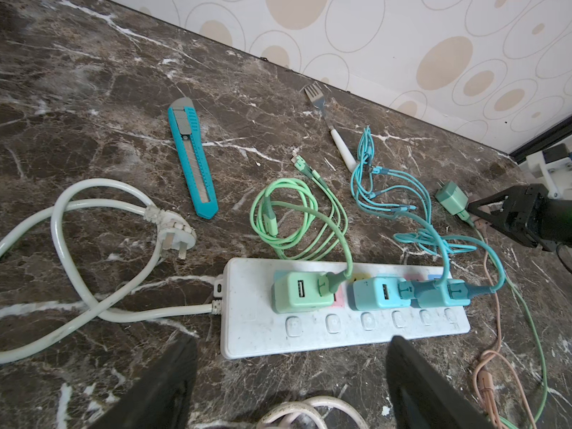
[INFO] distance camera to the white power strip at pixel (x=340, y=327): 23.1 cm
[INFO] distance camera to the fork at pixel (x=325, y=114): 42.7 cm
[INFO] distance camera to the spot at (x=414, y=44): 46.1 cm
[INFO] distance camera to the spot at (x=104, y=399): 17.7 cm
